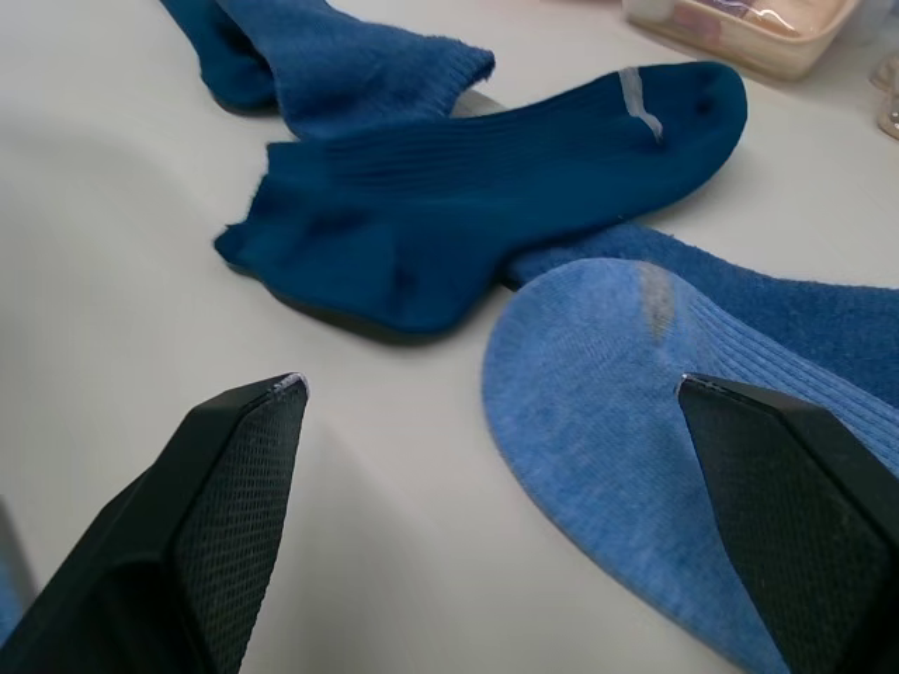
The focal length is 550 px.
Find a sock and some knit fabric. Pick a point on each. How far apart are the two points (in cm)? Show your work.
Sock: pixel (388, 228), depth ≈ 16.6 cm
Knit fabric: pixel (351, 73), depth ≈ 20.2 cm
Gap in the image plane ≈ 6.8 cm
Depth gap = 20.2 - 16.6 = 3.6 cm
Distance = √(gap in the image plane² + depth gap²) = √(6.8² + 3.6²) = 7.7 cm
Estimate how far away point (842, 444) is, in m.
0.067
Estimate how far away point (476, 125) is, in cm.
20.8
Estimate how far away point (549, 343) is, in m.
0.135
